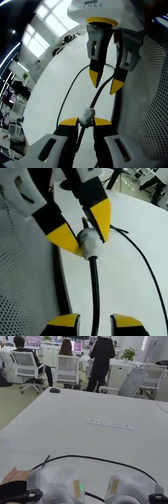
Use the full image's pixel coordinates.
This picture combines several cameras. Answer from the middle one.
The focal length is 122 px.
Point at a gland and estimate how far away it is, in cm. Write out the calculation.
Pixel: (88, 240)
Edge pixels: (80, 245), (101, 240)
Apparent size = √((101 - 80)² + (245 - 240)²) = 22 px
True size ≈ 2.1 cm
Distance from the camera = focal length × true size / apparent size = 122 × 2.1 / 22 = 11.6 cm
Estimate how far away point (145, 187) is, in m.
3.41
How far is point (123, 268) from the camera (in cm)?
33.1
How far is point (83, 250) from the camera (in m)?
0.12
